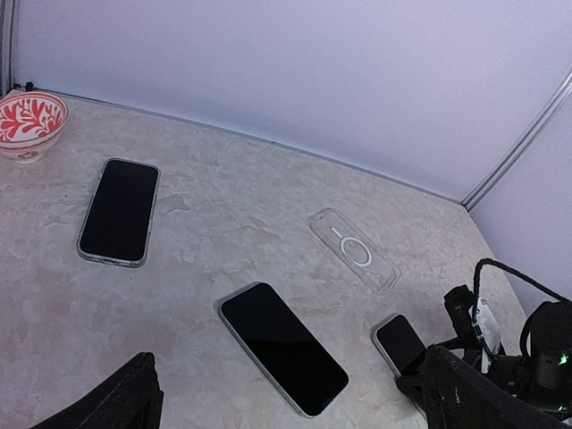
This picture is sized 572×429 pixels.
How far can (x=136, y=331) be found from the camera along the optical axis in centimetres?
25.0

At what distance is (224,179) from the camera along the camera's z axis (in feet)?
1.46

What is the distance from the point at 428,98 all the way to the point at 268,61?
343mm

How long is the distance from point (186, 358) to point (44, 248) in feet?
0.59

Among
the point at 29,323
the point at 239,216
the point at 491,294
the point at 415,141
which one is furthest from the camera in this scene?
the point at 415,141

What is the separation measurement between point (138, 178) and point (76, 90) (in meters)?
0.27

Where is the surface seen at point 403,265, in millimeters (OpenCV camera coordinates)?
(192, 84, 494)

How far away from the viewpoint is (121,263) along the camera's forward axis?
0.924ft

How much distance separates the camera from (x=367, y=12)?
0.44 m

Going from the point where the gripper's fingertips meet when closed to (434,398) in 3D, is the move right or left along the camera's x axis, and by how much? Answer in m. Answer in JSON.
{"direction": "right", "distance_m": 0.047}

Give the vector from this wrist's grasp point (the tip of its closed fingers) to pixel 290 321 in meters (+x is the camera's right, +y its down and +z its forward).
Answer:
(0.002, 0.062, 0.227)

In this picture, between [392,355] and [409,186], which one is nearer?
[392,355]

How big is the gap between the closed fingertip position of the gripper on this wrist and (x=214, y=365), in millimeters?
200

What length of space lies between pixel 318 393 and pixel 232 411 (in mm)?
86

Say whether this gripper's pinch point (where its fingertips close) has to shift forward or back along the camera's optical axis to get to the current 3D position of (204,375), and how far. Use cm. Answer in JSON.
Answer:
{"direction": "forward", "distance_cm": 15.6}

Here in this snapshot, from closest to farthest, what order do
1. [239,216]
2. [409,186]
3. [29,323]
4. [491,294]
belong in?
[29,323] → [239,216] → [491,294] → [409,186]

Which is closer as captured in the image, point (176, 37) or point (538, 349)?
point (538, 349)

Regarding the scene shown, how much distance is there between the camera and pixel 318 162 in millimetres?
596

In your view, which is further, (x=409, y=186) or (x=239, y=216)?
(x=409, y=186)

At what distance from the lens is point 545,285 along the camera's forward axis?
1.991 feet

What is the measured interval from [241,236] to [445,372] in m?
0.32

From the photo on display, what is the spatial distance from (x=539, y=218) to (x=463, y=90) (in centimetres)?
41.1

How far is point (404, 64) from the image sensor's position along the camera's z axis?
0.52 meters

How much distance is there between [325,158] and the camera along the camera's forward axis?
0.65 m

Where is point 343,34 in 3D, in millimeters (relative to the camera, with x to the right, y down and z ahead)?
(95, -302, 465)

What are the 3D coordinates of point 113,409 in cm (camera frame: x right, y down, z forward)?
(-4.6, 5.1, 6.3)

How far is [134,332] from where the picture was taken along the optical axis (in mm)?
248
